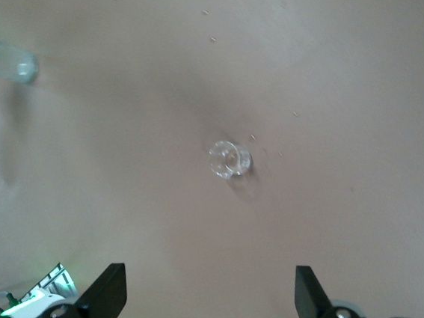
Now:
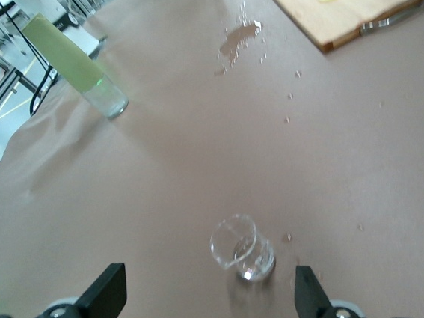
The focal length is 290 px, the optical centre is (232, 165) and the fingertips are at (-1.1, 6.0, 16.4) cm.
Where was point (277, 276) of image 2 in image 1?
[256, 164]
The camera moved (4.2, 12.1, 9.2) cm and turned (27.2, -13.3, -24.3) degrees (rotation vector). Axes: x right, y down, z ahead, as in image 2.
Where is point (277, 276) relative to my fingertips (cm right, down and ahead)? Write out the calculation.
Match in image 1: (256, 164)
Lens distortion: small
Without the rotation = (256, 164) rotated by (-27.2, 13.3, 24.3) degrees = (298, 341)
Parallax in y = 341 − 276 = 65 px
Pixels from centre = 341 − 165 = 176 px
Depth = (focal length × move down − pixels from centre × move ahead) ÷ parallax = (290 × 12.1 − 176 × 9.2) ÷ 65 = (3509 − 1619.2) ÷ 65 = 1889.8 ÷ 65 = 29.1 cm
Right of the camera = (x − centre x) × depth ÷ focal length = (277 − 232) × 29.1 ÷ 290 = 4.5 cm
Down from the camera = (y − centre y) × depth ÷ focal length = (276 − 165) × 29.1 ÷ 290 = 11.1 cm
Offset = (right, down, depth) − fingertips = (4.5, 11.1, 29.1) − (-1.1, 6.0, 16.4) = (5.6, 5.1, 12.7) cm
Would closing now pinch that exact spot? no
